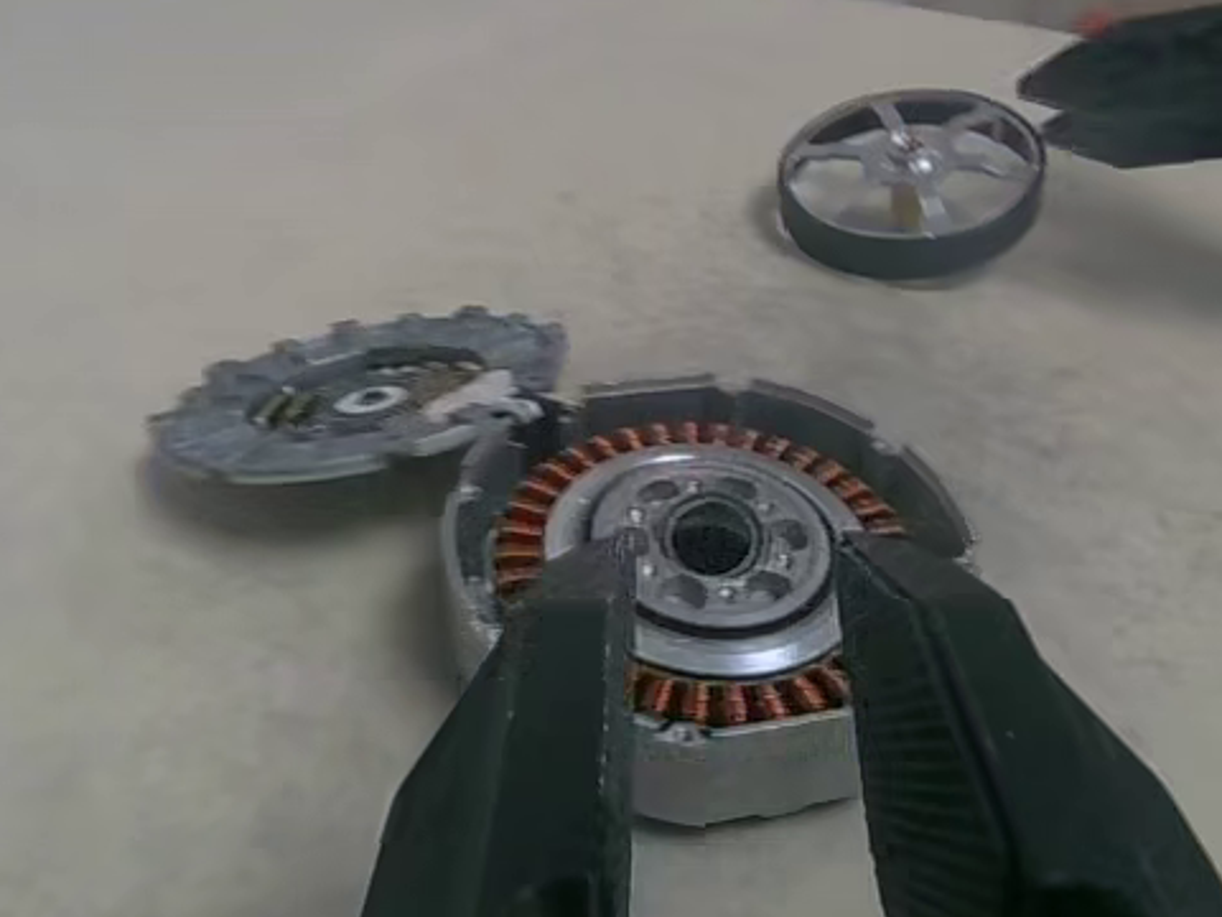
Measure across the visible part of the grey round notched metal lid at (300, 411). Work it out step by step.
Real span: about 8.7 cm
Endpoints: (156, 450), (565, 341)
Span in pixels = sqrt((565 - 156)^2 + (450 - 341)^2) = 423 px
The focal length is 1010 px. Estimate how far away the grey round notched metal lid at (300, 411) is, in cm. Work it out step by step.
Distance from the camera = focal length * real span / span in pixels = 1010 * 8.7 / 423 = 20.8 cm
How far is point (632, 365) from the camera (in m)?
0.251
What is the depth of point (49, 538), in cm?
19.6
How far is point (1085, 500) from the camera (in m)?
0.215
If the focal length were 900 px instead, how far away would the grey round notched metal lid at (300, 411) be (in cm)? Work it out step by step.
Distance from the camera = focal length * real span / span in pixels = 900 * 8.7 / 423 = 18.5 cm
